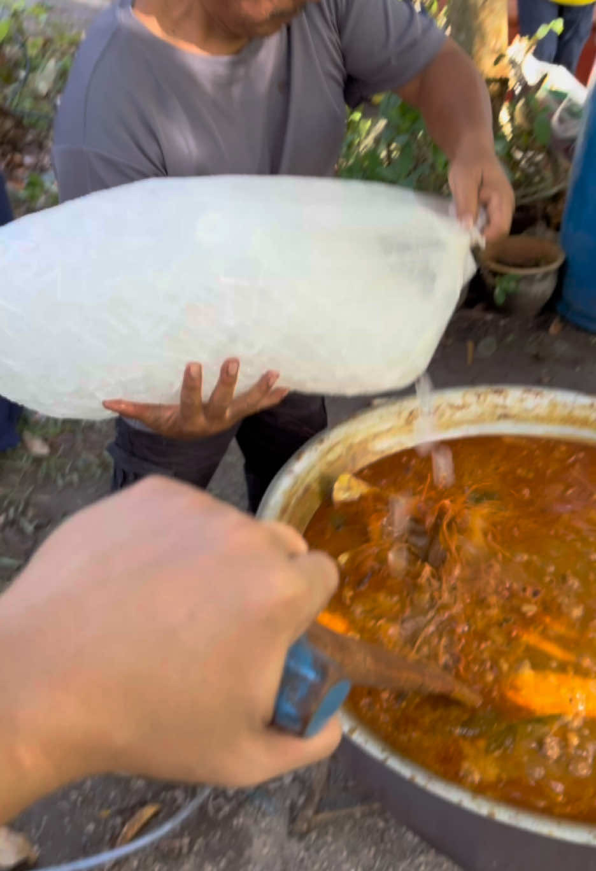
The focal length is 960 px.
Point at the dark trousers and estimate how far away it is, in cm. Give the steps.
Position in the image: (209, 451)
Endpoints: (115, 467), (326, 425)
Size in pixels = √((326 - 115)² + (467 - 425)²) = 215 px
Physical size ≈ 34.4 cm
Distance = focal length × physical size / size in pixels = 960 × 34.4 / 215 = 153.6 cm
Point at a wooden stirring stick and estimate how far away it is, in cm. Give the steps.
Position in the image: (387, 668)
Endpoints: (309, 638), (481, 701)
Size in pixels = √((481 - 309)² + (701 - 638)²) = 183 px
Physical size ≈ 19.5 cm
Distance = focal length × physical size / size in pixels = 960 × 19.5 / 183 = 102.3 cm
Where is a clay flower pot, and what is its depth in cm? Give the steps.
Position in the image: (522, 272)
Endpoints: (507, 312), (535, 236)
Size in pixels = √((535 - 507)² + (312 - 236)²) = 81 px
Physical size ≈ 20.2 cm
Distance = focal length × physical size / size in pixels = 960 × 20.2 / 81 = 239.4 cm
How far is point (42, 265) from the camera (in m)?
1.147
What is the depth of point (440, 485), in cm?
142.2
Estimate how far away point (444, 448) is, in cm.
146.1
